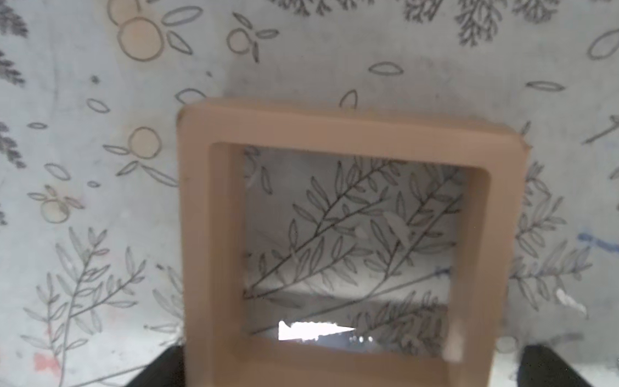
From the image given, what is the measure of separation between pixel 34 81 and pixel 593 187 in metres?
0.143

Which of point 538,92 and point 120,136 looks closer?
point 538,92

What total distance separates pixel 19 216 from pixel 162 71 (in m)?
0.060

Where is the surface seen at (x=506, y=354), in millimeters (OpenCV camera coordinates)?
(55, 41, 100)

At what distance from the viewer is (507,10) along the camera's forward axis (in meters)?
0.075

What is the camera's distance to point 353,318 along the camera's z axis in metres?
0.105

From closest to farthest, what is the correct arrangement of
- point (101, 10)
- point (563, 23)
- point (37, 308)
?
point (563, 23)
point (101, 10)
point (37, 308)

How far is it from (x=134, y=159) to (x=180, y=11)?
0.038 meters

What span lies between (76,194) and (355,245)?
0.254 ft

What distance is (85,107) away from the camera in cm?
10.2

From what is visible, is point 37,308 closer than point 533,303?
No

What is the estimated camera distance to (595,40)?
7.3 centimetres

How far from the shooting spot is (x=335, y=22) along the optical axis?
0.273 ft

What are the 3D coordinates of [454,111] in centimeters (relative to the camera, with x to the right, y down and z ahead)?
(3.5, -1.8, 8.3)

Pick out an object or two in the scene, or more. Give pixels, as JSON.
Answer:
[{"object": "pink-beige brooch box", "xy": [348, 138]}]

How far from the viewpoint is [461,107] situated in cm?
8.3

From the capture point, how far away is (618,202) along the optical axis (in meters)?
0.082

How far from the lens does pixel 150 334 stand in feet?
0.394
